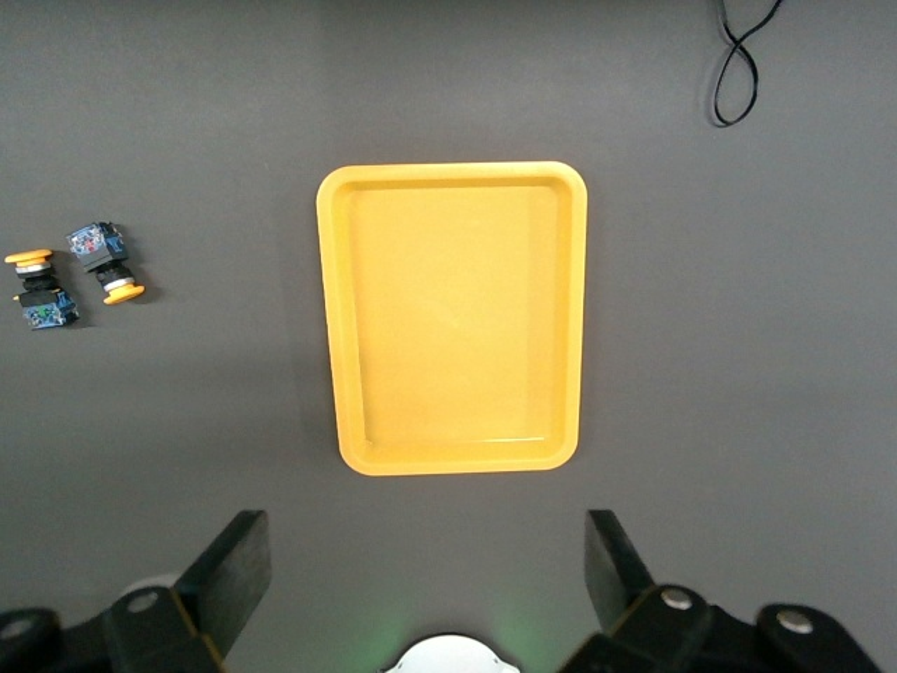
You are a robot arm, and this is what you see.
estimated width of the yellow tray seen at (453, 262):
10.3 inches
